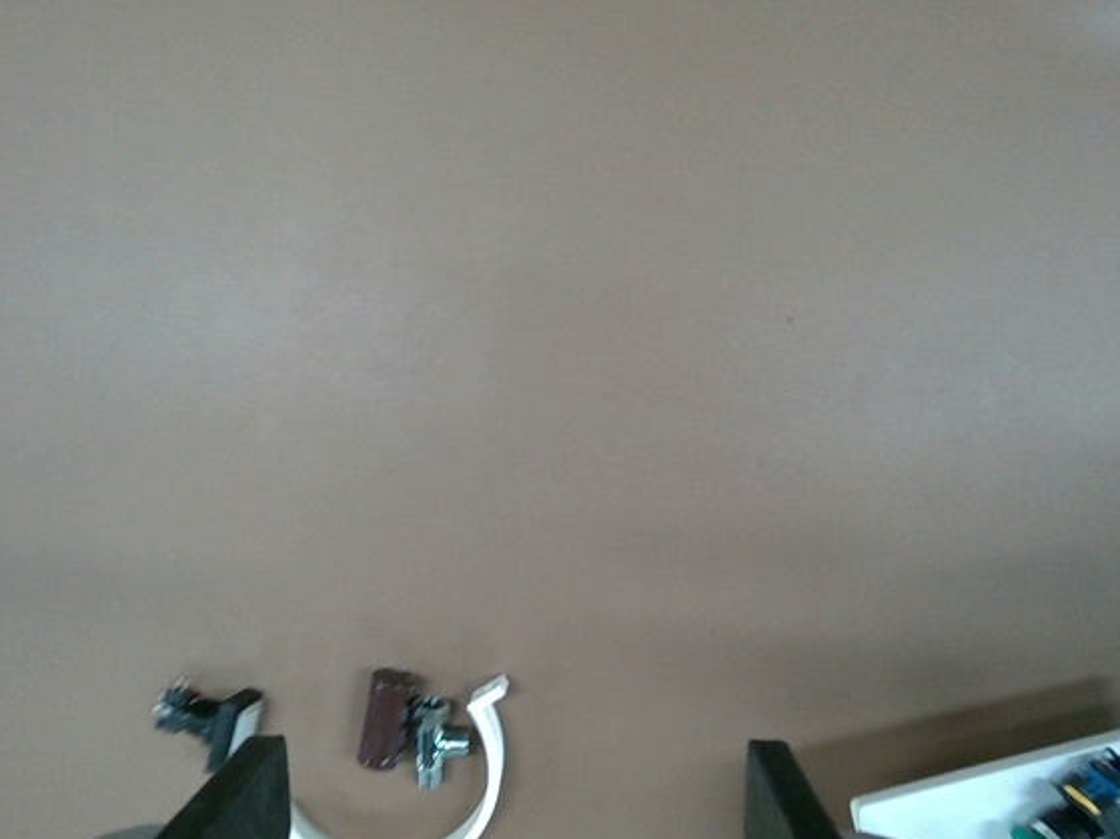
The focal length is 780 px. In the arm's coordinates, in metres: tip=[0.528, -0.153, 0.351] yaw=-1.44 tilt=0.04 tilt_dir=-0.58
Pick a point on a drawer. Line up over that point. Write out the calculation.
Drawer: at (940, 827)
Spot straight below the gripper: (537, 550)
Gap right in the image ~ 0.243 m
Gap up in the image ~ -0.167 m
Image right, in the arm's axes = (cos(yaw), sin(yaw)) = (cos(-1.44), sin(-1.44)) = (0.130, -0.991)
Image up, in the arm's axes = (-sin(yaw), cos(yaw)) = (0.991, 0.130)
Move = gap right * image right + gap up * image up = 0.243 * (0.130, -0.991) + (-0.167) * (0.991, 0.130) = (-0.134, -0.263) m
New position = tip + move = (0.528, -0.153) + (-0.134, -0.263) = (0.394, -0.416) m
Distance to move = sqrt((-0.134)**2 + (-0.263)**2) = 0.295 m
Lined up before the move (within 0.02 m)? 0.295 >= 0.02, so no
